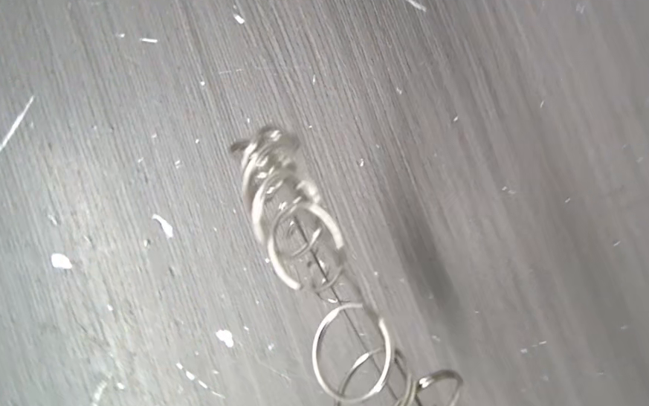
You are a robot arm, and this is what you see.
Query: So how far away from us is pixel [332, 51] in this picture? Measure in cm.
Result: Looks like 34.7 centimeters.
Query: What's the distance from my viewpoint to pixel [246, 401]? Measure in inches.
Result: The camera is 12.6 inches from pixel [246, 401].
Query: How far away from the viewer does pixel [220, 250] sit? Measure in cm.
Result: It's 33.5 centimeters away.
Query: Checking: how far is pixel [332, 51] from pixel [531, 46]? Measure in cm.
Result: About 14.0 centimeters, straight-line.
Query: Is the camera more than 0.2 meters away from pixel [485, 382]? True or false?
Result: true
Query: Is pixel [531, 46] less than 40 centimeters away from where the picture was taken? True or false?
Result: true
